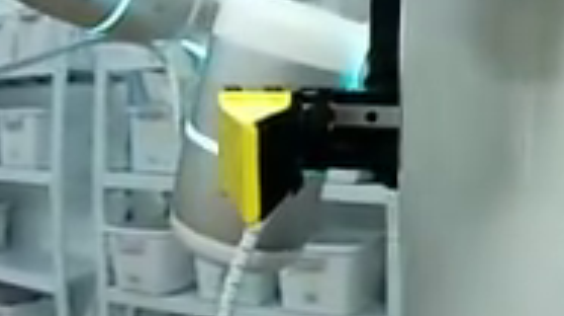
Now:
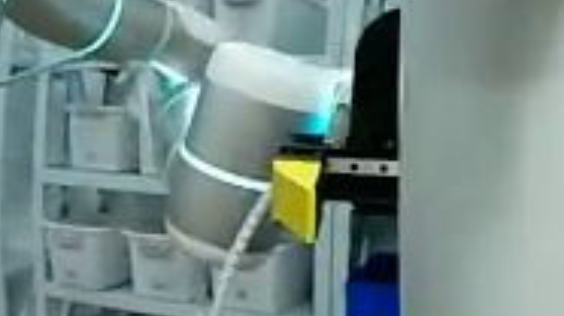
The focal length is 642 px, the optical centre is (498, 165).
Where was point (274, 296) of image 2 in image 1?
[347, 298]
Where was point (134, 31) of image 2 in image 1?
[155, 5]
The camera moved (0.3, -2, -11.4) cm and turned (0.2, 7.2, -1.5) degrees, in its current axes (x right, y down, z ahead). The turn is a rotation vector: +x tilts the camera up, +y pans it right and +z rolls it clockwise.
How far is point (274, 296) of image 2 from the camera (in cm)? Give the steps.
Same point in image 1: (347, 298)
Lens distortion: too large to triangulate
Estimated depth ≈ 194.4 cm
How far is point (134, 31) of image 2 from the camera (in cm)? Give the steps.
Same point in image 1: (155, 5)
Lens distortion: too large to triangulate
Estimated depth ≈ 64.6 cm
